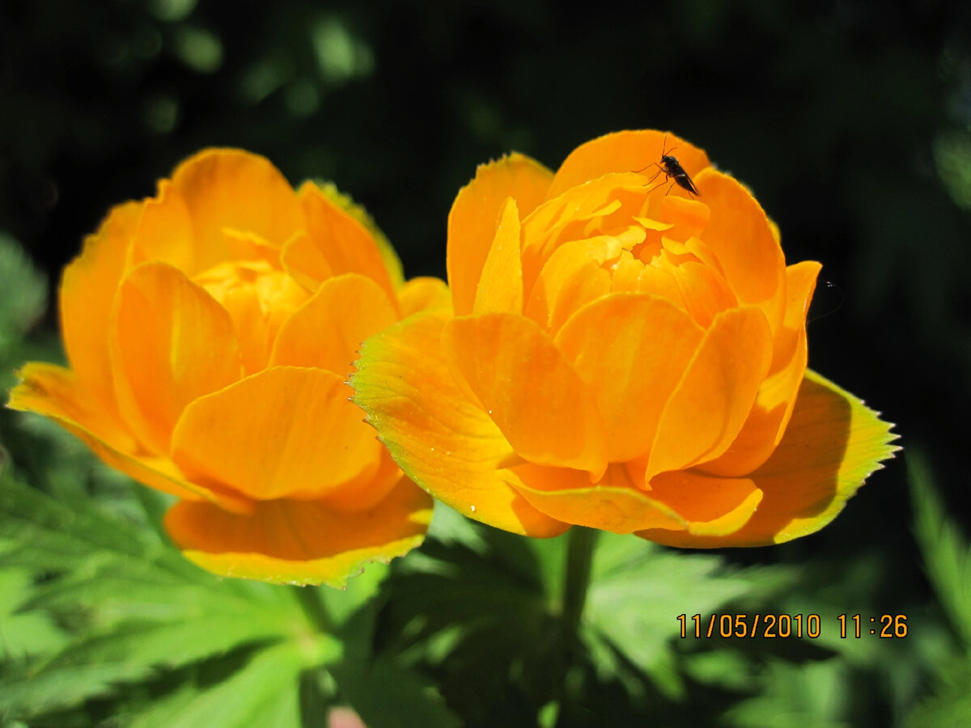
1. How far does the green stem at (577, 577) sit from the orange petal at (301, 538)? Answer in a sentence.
The distance separating the orange petal at (301, 538) and the green stem at (577, 577) is roughly 31 mm.
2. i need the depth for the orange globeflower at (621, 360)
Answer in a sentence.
The orange globeflower at (621, 360) is at a depth of 104 mm.
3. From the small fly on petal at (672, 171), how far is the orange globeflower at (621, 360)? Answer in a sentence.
Going straight from the small fly on petal at (672, 171) to the orange globeflower at (621, 360) covers 20 mm.
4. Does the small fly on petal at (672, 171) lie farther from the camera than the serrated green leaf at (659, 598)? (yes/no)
no
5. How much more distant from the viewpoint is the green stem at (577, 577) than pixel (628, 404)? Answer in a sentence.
From the viewpoint, the green stem at (577, 577) is farther than pixel (628, 404) by approximately 27 mm.
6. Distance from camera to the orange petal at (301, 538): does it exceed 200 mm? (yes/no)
no
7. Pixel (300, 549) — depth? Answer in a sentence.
Measured from the camera, pixel (300, 549) is 118 mm away.
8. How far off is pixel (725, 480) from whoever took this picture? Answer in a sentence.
From the look of it, pixel (725, 480) is 112 mm from the camera.
